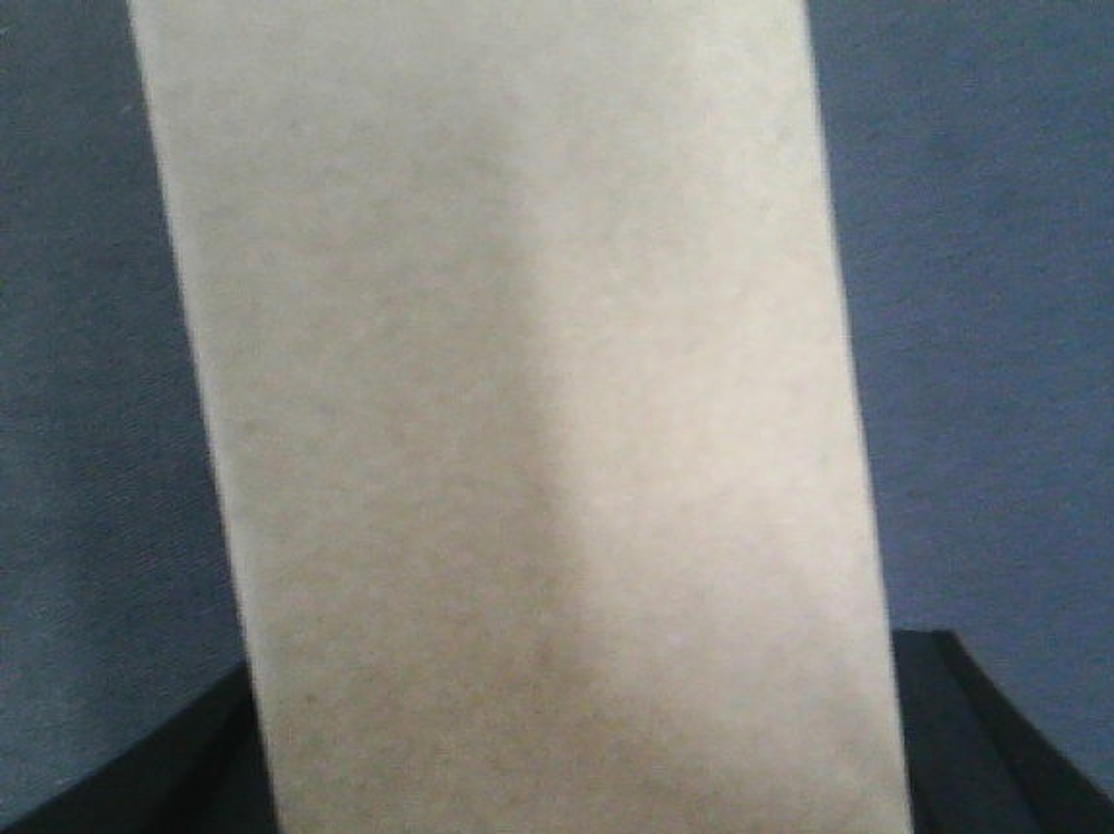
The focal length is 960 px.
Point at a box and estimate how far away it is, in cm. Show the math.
Position in the image: (546, 483)
Endpoints: (223, 505), (858, 421)
Size in pixels = sqrt((858 - 223)^2 + (505 - 421)^2) = 641 px
True size ≈ 5.3 cm
Distance = focal length * true size / size in pixels = 960 * 5.3 / 641 = 7.9 cm
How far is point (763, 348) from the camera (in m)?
0.082
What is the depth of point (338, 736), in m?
0.079
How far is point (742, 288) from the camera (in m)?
0.081
